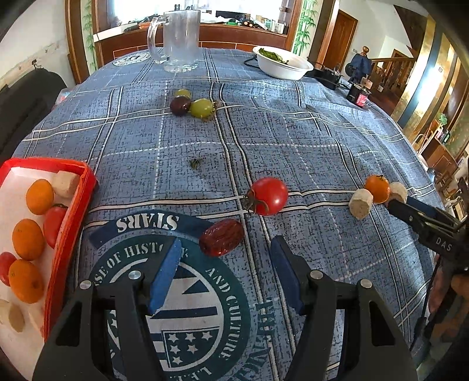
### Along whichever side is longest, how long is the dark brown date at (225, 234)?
0.031 m.

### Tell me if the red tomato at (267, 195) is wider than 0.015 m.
Yes.

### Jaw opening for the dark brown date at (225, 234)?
0.021 m.

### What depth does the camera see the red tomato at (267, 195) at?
0.125 m.

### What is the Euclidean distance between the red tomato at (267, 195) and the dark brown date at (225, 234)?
0.041 m.

